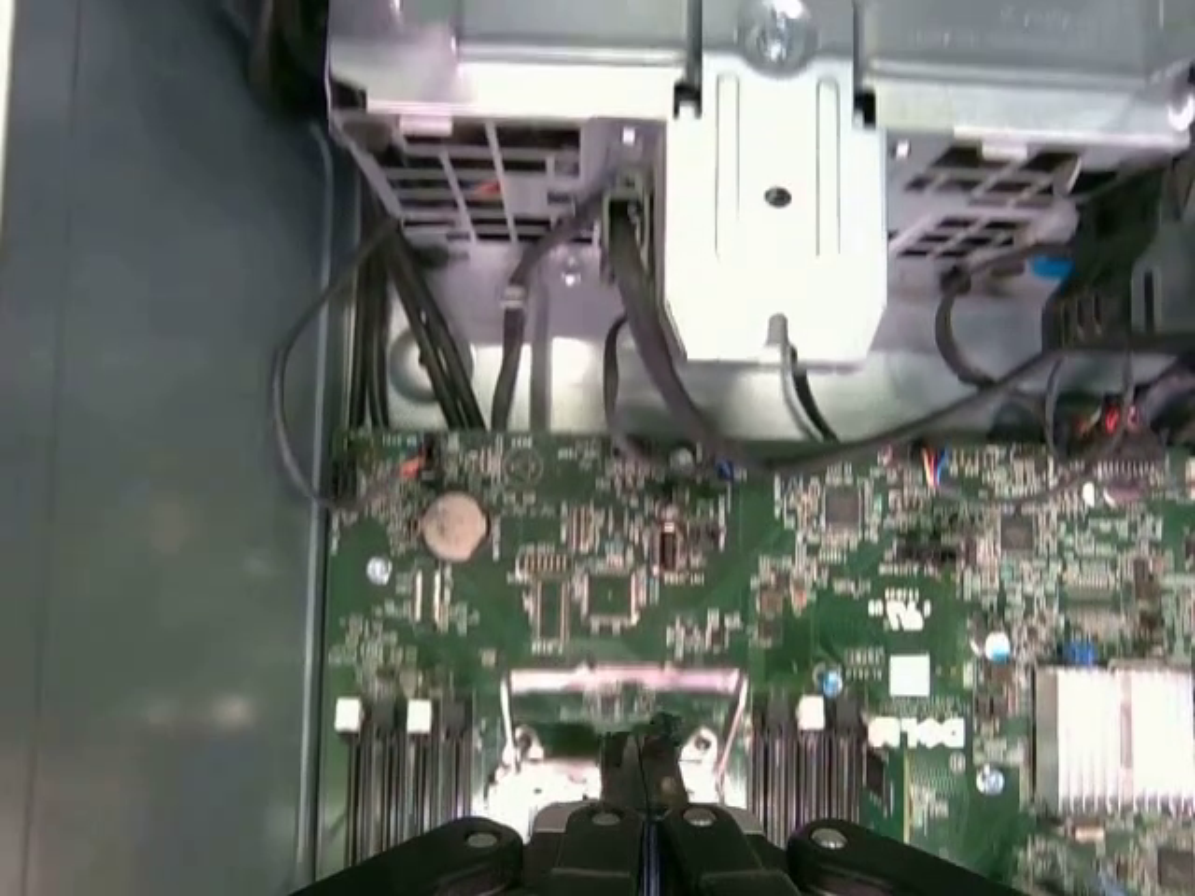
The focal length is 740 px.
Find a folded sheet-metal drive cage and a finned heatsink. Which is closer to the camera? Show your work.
Folded sheet-metal drive cage: at (777, 187), depth: about 16.0 cm
Finned heatsink: at (1102, 727), depth: about 23.0 cm
Comparison: 16.0 < 23.0
Closer to the camera: folded sheet-metal drive cage
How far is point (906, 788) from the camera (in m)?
0.236
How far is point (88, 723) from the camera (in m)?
0.122
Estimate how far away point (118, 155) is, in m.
0.131
